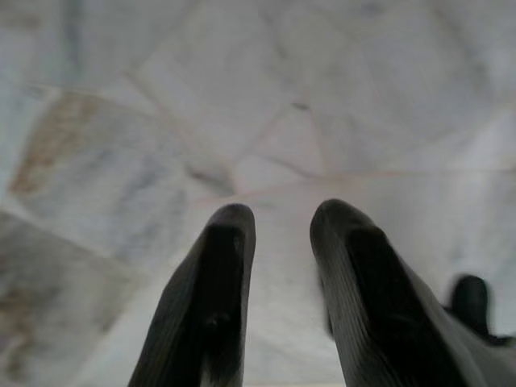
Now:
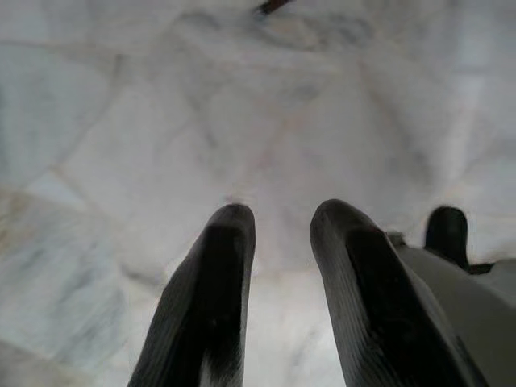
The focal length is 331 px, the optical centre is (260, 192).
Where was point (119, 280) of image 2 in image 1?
[185, 177]
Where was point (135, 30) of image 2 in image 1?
out of view
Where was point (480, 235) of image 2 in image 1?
out of view
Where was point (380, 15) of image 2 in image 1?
out of view
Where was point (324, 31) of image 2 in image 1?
out of view
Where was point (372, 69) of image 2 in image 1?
out of view
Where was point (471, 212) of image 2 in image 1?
out of view
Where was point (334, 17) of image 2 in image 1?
out of view
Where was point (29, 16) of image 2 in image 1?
out of view
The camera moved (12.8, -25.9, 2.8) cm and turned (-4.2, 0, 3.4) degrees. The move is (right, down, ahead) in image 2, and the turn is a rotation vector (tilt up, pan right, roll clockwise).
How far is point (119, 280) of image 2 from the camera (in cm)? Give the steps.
Same point in image 1: (185, 177)
Lens distortion: small
With the camera's turn undone = (185, 177) rotated by (4.2, 0, -3.4) degrees = (183, 157)
Disparity in y = 157 - 280 = -123 px
Pixels from centre = 157 - 192 = -35 px
Depth = (focal length × move down - pixels from centre × move ahead) / disparity = (331 × (-25.9) - (-35) × 2.8) / (-123) = (-8572.9 - (-98)) / (-123) = -8474.9 / (-123) = 68.9 cm
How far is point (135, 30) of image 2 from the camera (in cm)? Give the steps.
Same point in image 1: out of view, so can't triangulate
Depth ≈ 77.9 cm
